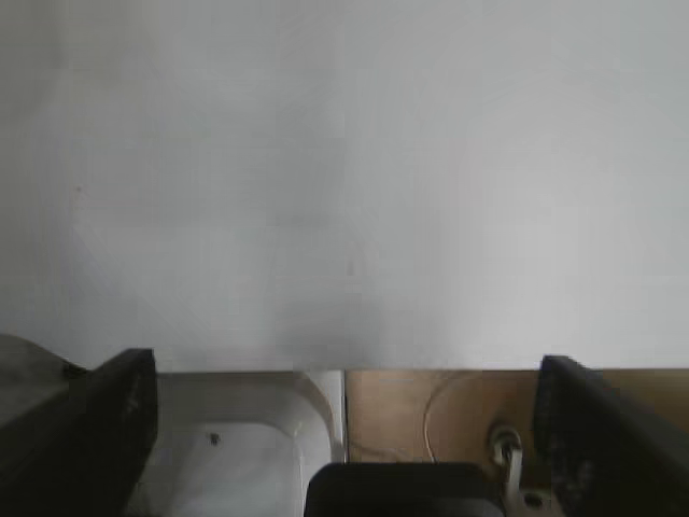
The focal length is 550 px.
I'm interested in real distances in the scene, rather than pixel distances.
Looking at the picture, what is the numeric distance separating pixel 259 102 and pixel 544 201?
157 millimetres

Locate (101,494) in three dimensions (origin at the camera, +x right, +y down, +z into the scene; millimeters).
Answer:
(-43, 43, 98)

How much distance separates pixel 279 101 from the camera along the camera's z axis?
28.1 cm

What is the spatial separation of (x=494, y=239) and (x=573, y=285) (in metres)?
0.052

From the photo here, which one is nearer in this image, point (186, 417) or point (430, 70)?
point (430, 70)

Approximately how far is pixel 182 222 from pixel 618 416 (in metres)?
0.247

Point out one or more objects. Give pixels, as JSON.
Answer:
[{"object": "brown board", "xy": [430, 414]}]

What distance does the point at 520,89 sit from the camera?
0.924 feet

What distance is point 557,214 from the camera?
0.299 metres

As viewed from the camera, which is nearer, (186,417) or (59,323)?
(59,323)

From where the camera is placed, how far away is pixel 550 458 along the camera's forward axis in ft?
0.381

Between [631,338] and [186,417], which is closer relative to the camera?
[631,338]

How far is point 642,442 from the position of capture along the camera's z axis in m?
0.086

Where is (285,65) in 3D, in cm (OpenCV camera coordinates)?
(-3.1, -9.1, 27.6)

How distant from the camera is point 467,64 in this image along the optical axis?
0.278 m

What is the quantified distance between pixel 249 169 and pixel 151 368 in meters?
0.186

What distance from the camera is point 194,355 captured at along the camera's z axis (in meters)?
0.318

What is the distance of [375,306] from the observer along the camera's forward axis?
0.312 metres
